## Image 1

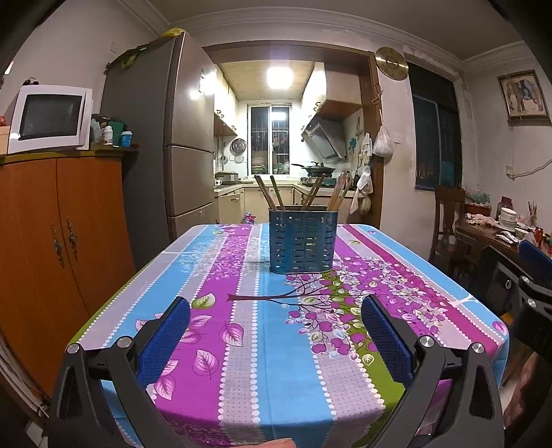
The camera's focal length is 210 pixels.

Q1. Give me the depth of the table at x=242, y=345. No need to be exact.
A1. 26 cm

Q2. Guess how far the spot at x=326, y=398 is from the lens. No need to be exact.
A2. 18 cm

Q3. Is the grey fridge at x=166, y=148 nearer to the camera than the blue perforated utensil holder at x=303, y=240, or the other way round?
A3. the blue perforated utensil holder

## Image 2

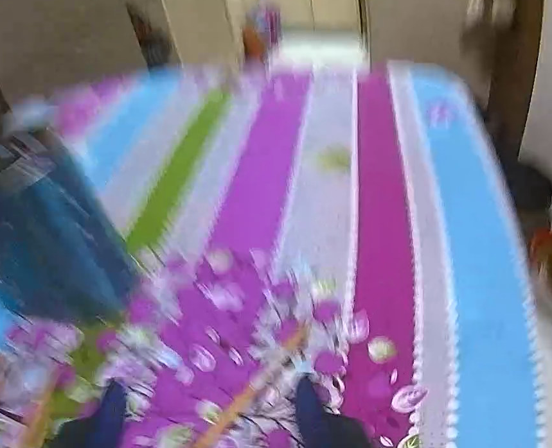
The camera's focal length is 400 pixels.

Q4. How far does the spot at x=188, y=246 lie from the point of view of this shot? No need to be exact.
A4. 31 cm

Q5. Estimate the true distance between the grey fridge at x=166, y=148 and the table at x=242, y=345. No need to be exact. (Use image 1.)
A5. 95 cm

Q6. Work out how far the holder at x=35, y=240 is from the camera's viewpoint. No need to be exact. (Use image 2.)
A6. 20 cm

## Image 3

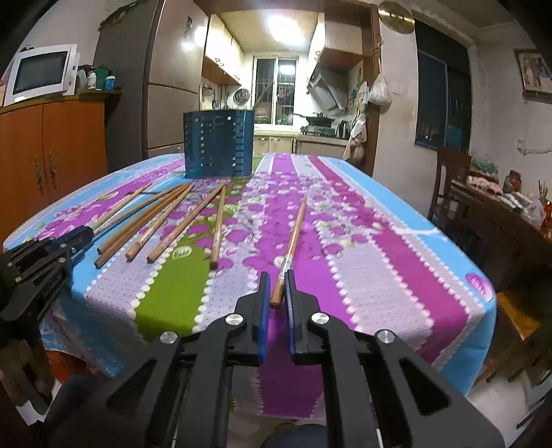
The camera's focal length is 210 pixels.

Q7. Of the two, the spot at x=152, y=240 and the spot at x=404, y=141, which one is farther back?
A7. the spot at x=404, y=141

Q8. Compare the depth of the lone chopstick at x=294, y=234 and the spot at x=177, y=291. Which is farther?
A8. the lone chopstick at x=294, y=234

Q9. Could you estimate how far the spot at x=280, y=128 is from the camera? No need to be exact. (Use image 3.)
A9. 338 cm

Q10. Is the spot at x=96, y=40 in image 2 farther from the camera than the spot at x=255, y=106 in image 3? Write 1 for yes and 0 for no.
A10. 0

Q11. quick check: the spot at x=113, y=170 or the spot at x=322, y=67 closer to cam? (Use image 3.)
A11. the spot at x=113, y=170

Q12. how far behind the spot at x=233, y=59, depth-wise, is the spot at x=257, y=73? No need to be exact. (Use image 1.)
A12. 78 cm

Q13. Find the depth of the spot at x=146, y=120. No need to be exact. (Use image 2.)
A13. 49 cm

